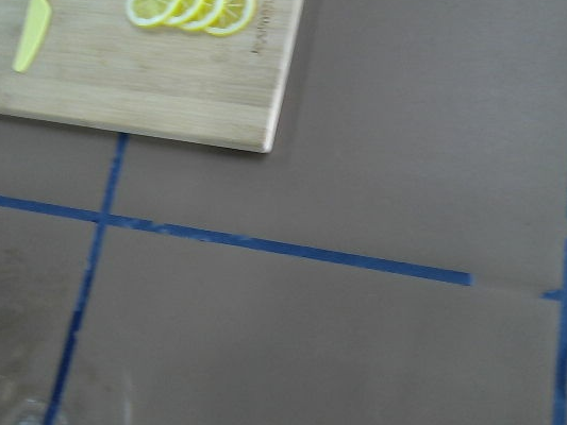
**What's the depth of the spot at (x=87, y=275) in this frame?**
Approximately 17.5 inches.

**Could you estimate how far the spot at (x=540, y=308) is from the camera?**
Approximately 14.6 inches.

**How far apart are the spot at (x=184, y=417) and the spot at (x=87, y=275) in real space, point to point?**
Approximately 5.9 inches.

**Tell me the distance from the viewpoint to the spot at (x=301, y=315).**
Approximately 15.8 inches.

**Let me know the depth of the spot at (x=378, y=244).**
Approximately 16.0 inches.

